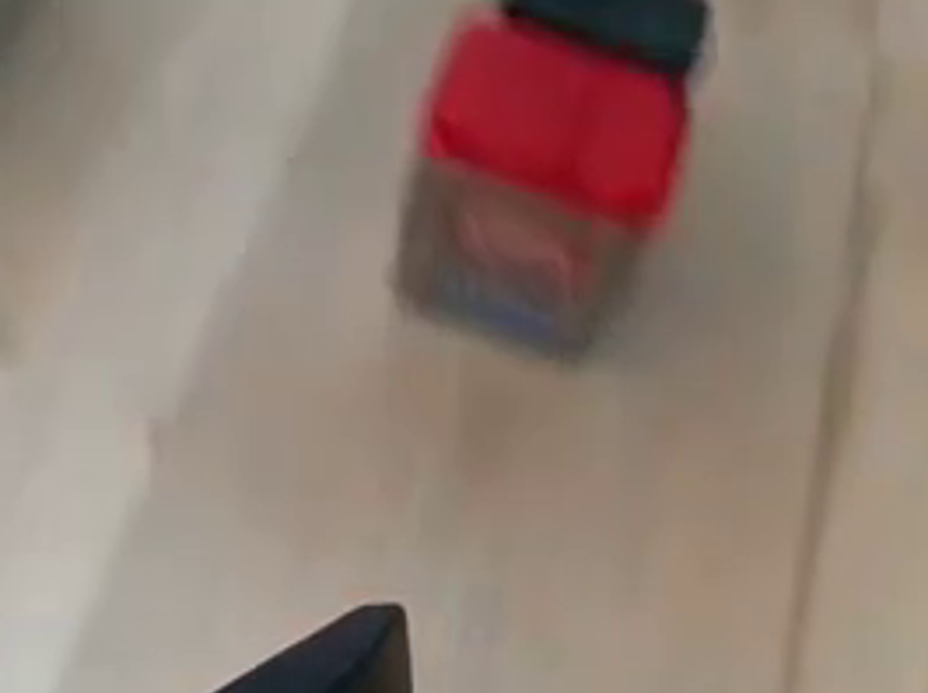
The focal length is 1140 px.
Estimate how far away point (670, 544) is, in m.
0.336
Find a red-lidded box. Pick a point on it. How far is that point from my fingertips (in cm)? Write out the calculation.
Where the fingertips would meet: pixel (679, 667), depth ~ 11.0 cm
Red-lidded box: pixel (544, 180), depth ~ 28.0 cm
Ahead = object depth - fingertip depth = 28.0 - 11.0 = 17.0 cm
Right of the fingertips ~ -1.7 cm
Down from the fingertips ~ -9.0 cm
Straight-line distance = sqrt(ahead**2 + right**2 + down**2) = sqrt(17.0**2 + (-1.7)**2 + (-9.0)**2) = 19.3 cm
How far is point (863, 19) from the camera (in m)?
0.442
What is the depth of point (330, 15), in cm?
37.6
